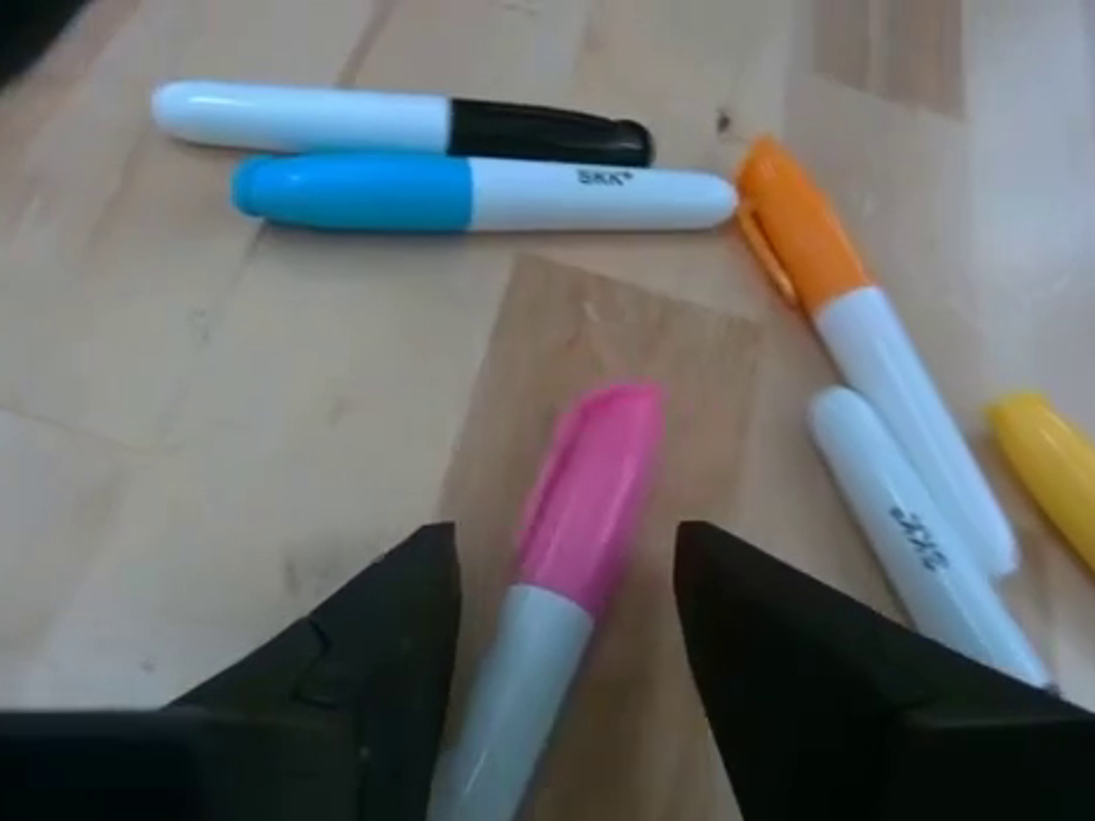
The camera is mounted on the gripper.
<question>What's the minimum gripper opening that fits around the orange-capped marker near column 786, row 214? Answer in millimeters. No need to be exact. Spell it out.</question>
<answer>eleven millimetres</answer>
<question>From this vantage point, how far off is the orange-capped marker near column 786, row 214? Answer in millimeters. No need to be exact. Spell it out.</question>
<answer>one hundred thirty-five millimetres</answer>
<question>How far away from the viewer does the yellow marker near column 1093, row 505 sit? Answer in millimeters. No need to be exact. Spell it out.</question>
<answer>one hundred fifteen millimetres</answer>
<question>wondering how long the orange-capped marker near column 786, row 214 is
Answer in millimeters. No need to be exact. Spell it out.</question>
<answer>eighty-two millimetres</answer>
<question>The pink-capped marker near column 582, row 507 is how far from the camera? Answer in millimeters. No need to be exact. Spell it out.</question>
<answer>one hundred four millimetres</answer>
